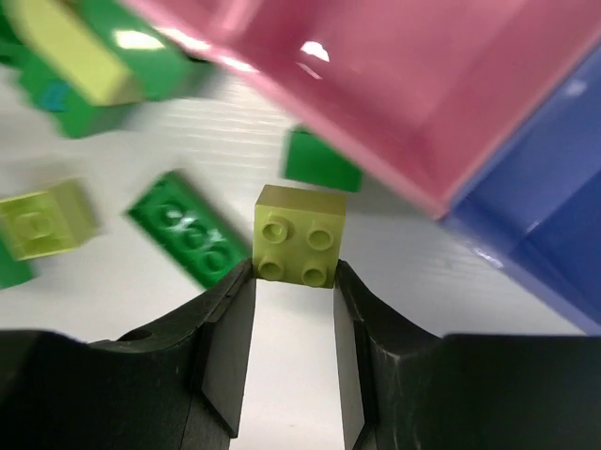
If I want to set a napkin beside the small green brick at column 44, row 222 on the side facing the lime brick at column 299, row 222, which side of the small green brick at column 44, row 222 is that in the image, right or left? Right
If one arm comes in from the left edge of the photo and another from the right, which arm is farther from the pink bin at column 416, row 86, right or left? Left
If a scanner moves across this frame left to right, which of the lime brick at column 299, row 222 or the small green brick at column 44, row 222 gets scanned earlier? The small green brick
